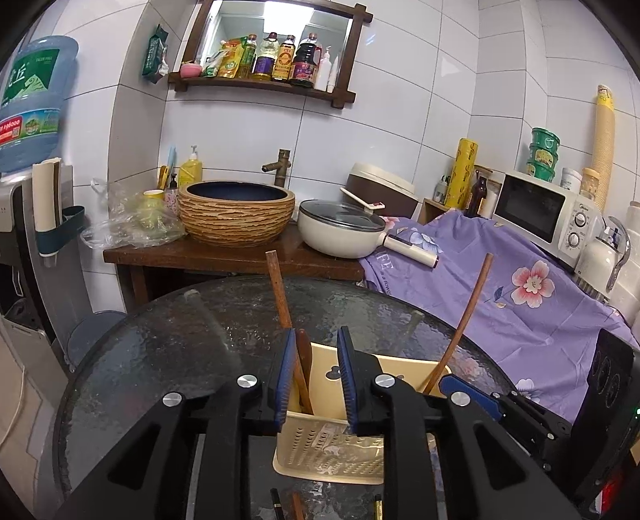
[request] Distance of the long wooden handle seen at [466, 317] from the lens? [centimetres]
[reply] About 18.8 cm.
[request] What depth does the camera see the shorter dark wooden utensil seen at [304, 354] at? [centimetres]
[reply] About 18.4 cm.
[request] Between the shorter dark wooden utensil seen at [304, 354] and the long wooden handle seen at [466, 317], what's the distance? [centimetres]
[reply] About 14.3 cm.
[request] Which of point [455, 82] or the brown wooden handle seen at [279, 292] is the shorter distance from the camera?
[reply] The brown wooden handle seen at [279, 292].
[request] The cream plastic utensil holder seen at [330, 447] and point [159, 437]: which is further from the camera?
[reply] The cream plastic utensil holder seen at [330, 447].
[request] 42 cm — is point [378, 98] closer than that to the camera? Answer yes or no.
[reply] No.
